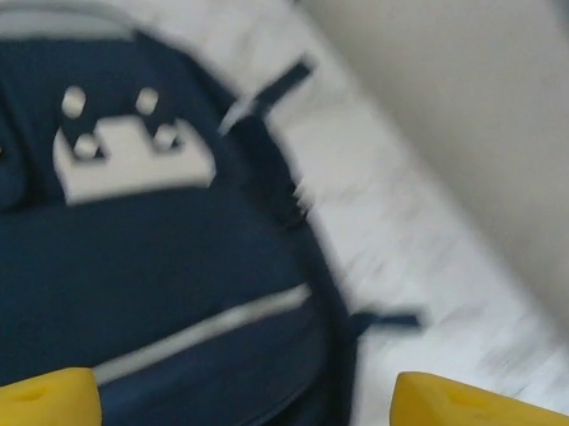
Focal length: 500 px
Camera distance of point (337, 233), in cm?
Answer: 51 cm
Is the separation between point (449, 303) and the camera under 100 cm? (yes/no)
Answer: Yes
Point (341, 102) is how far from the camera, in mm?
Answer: 640 mm
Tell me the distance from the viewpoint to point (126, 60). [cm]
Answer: 38 cm
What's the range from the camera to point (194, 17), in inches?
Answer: 23 in
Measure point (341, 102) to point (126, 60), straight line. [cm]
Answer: 32 cm
